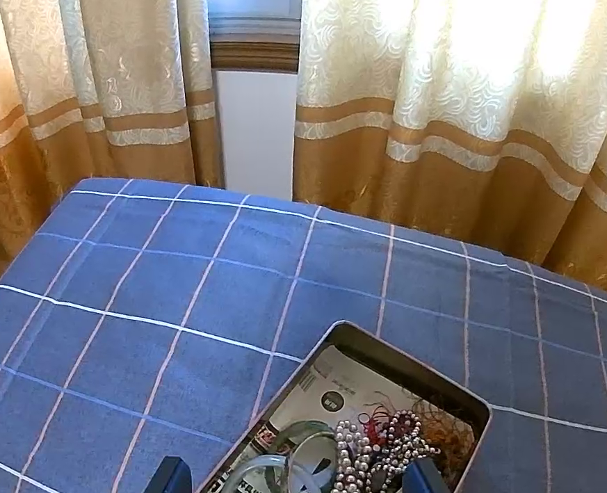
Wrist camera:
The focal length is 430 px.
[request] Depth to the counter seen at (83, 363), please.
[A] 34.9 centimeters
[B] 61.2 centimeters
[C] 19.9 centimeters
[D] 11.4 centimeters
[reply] A
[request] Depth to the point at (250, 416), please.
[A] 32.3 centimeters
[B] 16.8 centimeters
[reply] A
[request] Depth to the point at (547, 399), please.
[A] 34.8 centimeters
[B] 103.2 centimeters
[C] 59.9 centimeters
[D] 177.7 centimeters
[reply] A
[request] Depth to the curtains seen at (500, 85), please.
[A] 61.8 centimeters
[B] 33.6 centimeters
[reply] A
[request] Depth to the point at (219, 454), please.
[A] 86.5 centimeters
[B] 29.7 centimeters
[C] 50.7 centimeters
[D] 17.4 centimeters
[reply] B
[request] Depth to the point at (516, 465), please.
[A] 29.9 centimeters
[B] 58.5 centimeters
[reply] A
